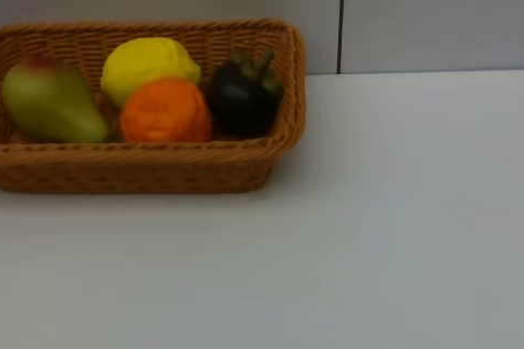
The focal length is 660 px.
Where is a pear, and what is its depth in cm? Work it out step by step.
Position in the image: (45, 94)
Edge pixels: (16, 125), (88, 88)
Span in pixels = sqrt((88 - 16)^2 + (125 - 88)^2) = 81 px
True span ≈ 6.7 cm
Distance from the camera = focal length * true span / span in pixels = 660 * 6.7 / 81 = 54.6 cm
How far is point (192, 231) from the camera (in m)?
0.520
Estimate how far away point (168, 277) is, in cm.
48.8
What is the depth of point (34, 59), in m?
0.558
